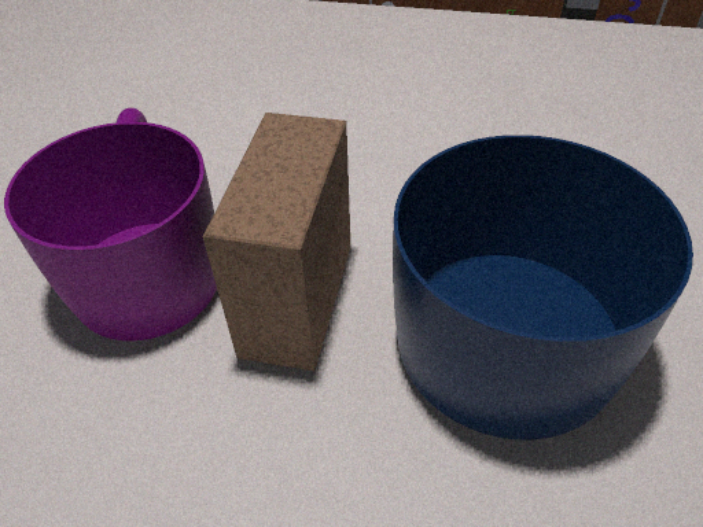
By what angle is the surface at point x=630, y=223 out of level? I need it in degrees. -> 89 deg
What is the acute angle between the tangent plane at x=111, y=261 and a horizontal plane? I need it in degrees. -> 89 deg
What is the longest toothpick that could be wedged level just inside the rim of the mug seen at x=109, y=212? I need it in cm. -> 7.1 centimeters
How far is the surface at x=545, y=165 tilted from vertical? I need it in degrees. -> 1 deg
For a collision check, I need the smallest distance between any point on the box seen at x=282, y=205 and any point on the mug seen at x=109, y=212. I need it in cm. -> 1.6 centimeters
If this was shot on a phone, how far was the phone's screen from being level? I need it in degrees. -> 42 deg
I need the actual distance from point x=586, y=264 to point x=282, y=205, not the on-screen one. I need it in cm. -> 13.6 centimeters
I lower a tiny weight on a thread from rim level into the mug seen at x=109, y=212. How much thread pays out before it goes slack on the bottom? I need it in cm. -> 5.5 centimeters
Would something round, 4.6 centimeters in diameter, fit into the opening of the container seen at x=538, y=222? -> yes
